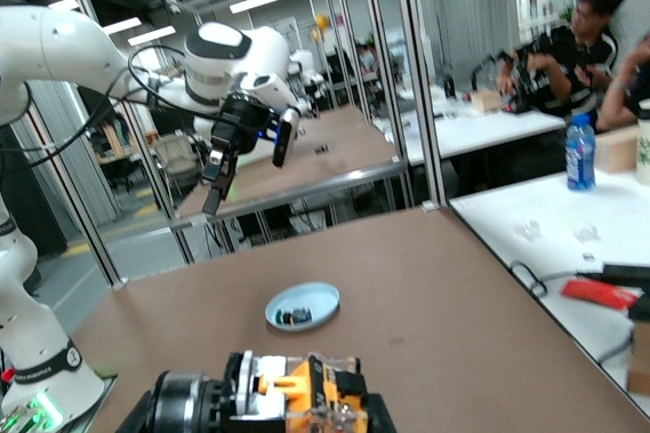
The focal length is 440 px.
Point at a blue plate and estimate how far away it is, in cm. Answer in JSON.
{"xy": [314, 296], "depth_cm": 109.5}
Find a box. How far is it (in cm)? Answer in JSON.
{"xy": [638, 386], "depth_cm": 62.6}
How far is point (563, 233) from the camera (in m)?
1.077
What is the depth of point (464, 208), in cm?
136.5
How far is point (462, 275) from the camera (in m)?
1.030
